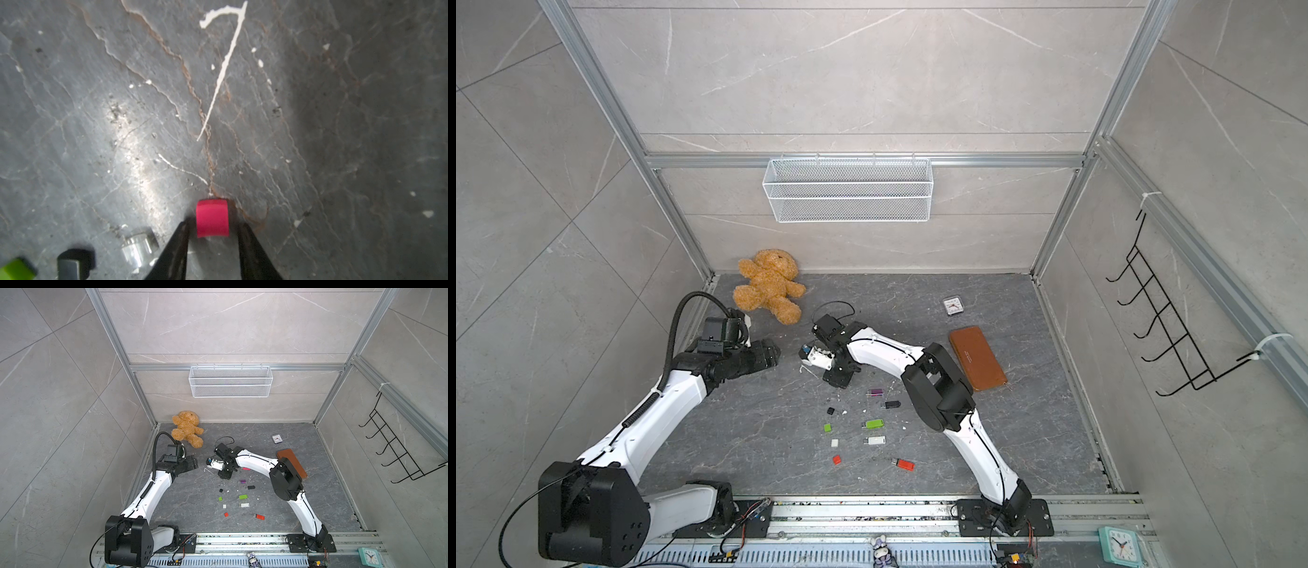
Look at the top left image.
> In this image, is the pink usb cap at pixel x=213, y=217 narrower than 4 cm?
Yes.
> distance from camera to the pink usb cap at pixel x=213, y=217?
The estimated depth of the pink usb cap at pixel x=213, y=217 from the camera is 3.5 in.
